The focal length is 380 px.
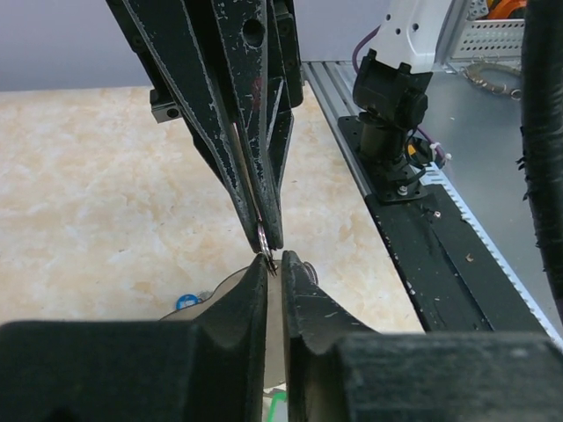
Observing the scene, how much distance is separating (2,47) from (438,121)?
76.3cm

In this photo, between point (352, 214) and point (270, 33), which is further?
point (352, 214)

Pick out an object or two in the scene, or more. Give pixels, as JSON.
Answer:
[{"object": "small metal ring", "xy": [260, 235]}]

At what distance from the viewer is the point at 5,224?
1.436 feet

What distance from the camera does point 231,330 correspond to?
0.074 metres

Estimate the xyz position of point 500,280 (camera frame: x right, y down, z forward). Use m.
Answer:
(0.244, 0.077, 0.423)

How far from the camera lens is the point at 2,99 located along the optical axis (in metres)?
0.621

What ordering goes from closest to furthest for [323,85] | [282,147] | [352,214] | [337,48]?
[282,147] < [352,214] < [323,85] < [337,48]

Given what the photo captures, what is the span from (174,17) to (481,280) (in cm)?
41.5

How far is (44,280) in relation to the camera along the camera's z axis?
1.280 ft

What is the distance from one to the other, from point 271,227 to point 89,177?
0.439 metres

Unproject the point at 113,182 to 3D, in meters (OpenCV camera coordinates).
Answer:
(-0.224, -0.038, 0.501)

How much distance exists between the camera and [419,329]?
38.2 centimetres

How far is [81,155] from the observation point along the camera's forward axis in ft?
1.755

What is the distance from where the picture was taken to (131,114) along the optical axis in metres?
0.612

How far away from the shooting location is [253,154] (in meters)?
0.143

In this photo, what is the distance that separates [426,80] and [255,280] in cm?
42.5

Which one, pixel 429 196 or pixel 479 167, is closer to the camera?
pixel 429 196
